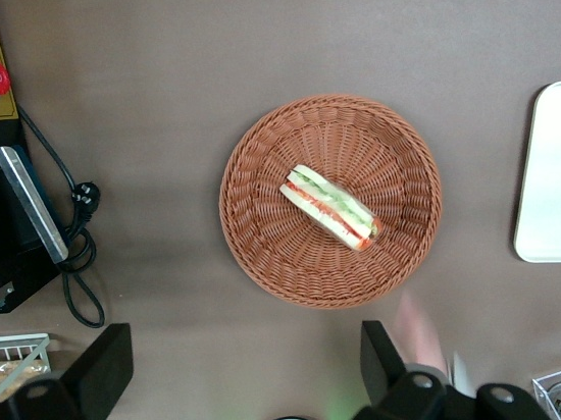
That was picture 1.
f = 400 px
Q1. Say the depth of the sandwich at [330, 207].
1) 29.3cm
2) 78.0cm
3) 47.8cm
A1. 3

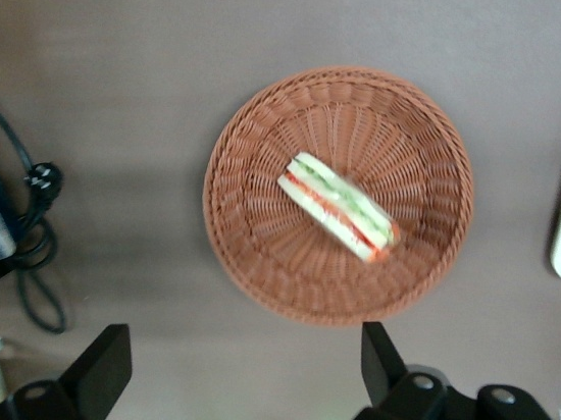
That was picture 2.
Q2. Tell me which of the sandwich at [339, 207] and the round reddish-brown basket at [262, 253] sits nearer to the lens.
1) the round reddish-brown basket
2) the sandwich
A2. 2

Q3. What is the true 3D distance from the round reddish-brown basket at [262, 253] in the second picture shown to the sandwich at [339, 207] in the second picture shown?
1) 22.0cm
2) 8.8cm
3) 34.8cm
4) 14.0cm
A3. 4

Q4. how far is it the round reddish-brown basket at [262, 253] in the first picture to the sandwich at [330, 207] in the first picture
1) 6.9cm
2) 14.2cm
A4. 2

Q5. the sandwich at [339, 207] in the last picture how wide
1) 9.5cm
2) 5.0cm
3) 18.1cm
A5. 2

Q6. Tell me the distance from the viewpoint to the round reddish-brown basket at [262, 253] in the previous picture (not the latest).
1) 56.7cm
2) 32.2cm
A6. 1

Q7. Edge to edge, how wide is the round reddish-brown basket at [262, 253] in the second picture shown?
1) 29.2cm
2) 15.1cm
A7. 1

